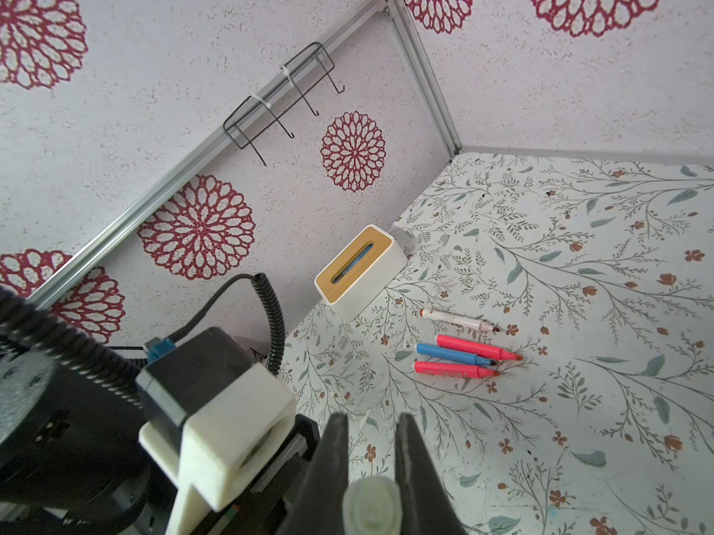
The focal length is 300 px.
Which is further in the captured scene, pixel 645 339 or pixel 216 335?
pixel 645 339

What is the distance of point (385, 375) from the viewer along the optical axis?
0.480 metres

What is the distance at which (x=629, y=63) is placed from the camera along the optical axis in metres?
0.397

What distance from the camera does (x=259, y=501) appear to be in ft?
0.468

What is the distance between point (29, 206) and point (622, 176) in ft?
3.096

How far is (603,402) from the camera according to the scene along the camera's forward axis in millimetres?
297

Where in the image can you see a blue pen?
(450,355)

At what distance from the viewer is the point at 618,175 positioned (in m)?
0.441

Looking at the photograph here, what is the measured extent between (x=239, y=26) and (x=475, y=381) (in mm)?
680

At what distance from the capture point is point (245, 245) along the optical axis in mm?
678

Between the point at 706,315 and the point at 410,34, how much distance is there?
2.270 ft

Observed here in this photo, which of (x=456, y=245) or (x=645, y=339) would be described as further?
(x=456, y=245)

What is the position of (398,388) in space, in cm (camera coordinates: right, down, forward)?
(6.4, 17.0, 45.1)

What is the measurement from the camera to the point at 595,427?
0.953ft

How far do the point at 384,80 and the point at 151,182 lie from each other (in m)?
0.527

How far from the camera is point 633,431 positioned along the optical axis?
27.2 centimetres

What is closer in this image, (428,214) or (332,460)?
(332,460)

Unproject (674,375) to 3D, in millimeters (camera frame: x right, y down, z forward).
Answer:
(310, 98, 276)
